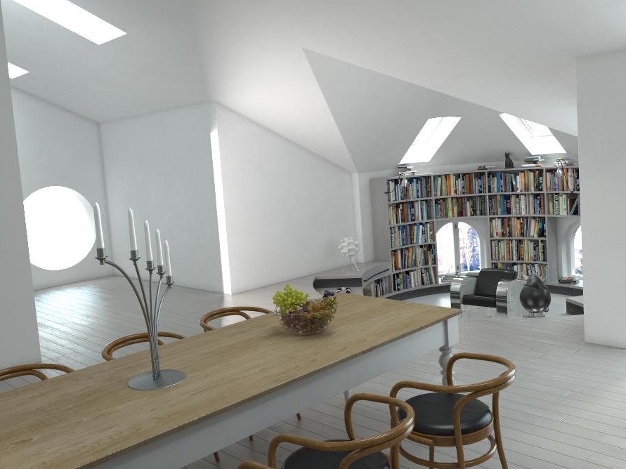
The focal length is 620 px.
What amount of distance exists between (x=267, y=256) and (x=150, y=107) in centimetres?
278

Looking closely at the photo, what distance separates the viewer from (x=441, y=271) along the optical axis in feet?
88.7

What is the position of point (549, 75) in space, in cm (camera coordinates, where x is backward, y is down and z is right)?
(-558, -144, 213)

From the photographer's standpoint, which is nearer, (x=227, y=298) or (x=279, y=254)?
(x=227, y=298)

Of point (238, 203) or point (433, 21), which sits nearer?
point (433, 21)

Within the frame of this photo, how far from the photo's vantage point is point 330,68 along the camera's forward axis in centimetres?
672

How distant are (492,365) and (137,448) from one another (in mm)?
3473

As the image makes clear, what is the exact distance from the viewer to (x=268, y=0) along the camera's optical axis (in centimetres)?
536

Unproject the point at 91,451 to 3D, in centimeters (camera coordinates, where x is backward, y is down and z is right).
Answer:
(-223, 77, -78)

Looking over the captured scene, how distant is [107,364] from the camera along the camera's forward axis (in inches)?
127

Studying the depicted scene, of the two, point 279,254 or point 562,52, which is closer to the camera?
point 562,52

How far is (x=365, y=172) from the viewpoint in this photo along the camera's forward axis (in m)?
10.2

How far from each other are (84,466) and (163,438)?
329 millimetres

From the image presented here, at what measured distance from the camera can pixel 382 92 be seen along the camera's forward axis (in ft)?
25.7

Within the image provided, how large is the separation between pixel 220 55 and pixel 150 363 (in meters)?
4.39

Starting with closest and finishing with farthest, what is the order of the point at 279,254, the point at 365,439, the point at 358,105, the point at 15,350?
the point at 365,439 < the point at 15,350 < the point at 358,105 < the point at 279,254

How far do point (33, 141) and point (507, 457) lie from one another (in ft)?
28.8

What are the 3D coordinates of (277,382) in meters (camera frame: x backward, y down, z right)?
(-2.78, 0.65, -0.16)

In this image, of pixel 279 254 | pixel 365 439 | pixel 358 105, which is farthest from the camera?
pixel 279 254

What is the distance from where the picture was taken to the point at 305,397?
292 centimetres

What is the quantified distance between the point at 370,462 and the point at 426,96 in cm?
673

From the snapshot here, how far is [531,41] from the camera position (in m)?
5.09

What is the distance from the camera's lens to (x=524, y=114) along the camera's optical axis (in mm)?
6508
